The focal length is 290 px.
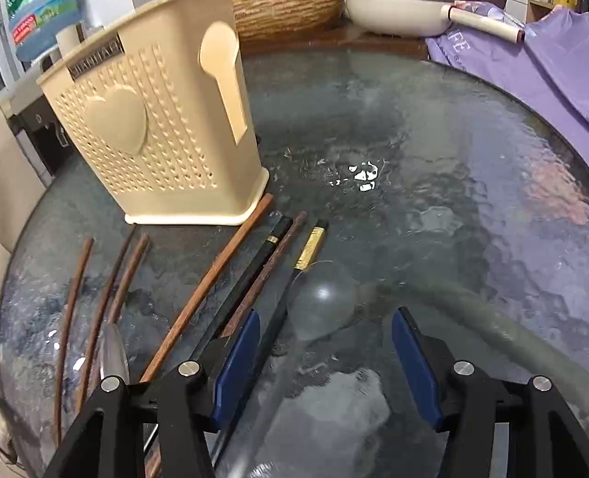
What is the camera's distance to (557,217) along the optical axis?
157 millimetres

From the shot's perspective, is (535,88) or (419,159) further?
(535,88)

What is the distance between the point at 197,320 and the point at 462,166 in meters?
0.24

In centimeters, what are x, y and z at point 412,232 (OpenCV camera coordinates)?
(7.7, -0.5, 17.5)

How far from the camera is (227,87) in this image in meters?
0.15

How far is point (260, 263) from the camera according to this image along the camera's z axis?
0.17 m

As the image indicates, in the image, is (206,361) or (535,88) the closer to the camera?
(206,361)

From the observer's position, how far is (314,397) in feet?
0.41

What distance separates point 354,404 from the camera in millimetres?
118

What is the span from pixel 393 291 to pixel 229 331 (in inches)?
3.75

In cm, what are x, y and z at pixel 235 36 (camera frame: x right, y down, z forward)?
(-4.1, -12.7, 14.3)

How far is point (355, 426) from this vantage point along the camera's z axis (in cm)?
11.1

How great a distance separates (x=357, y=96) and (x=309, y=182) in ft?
0.57

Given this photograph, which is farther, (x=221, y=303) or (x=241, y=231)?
(x=241, y=231)

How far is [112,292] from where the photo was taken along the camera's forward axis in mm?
187

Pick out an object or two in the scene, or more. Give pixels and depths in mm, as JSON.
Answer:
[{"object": "cream perforated plastic holder", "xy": [158, 126], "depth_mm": 143}, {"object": "grey ladle", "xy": [325, 299], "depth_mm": 151}]

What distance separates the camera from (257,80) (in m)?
0.41

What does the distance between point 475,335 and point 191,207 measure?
0.20 m
